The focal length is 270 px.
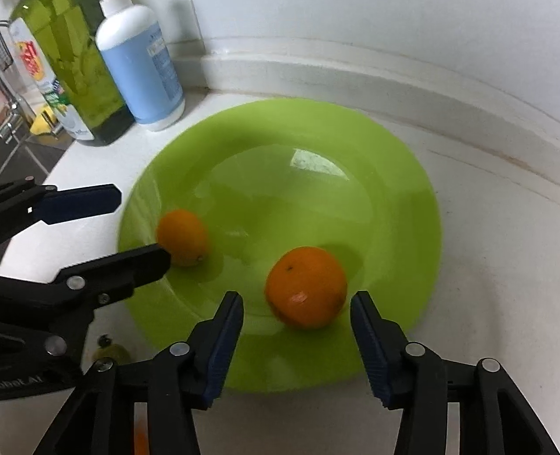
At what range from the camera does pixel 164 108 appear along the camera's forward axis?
0.234 meters

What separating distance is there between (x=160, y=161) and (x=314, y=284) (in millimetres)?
162

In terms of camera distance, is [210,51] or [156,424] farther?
[210,51]

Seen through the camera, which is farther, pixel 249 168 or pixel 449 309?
pixel 249 168

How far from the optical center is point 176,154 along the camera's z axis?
8.16 inches

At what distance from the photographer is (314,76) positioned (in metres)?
0.222

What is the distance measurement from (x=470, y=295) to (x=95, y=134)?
37.9cm

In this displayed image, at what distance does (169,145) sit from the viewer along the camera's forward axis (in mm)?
210

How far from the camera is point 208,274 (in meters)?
0.167

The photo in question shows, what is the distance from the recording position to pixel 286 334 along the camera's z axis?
0.455 ft

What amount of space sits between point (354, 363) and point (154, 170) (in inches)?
7.76

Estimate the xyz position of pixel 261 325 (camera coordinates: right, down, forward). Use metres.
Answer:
(-0.011, 0.055, 0.145)

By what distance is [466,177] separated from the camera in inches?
7.40

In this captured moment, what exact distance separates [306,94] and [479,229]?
19.9 cm

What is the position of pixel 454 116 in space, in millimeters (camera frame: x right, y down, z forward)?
(155, -100, 192)

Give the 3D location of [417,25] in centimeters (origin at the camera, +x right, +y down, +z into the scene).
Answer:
(10.6, -16.1, 15.0)

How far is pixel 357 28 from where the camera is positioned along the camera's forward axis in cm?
17.5

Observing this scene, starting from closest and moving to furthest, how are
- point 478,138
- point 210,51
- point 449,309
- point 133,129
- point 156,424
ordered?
point 156,424 → point 449,309 → point 478,138 → point 210,51 → point 133,129

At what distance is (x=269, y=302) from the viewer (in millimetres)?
133

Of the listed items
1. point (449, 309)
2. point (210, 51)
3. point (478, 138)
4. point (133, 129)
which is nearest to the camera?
point (449, 309)

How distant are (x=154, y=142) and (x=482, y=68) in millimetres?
317

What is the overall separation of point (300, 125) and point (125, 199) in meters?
0.167
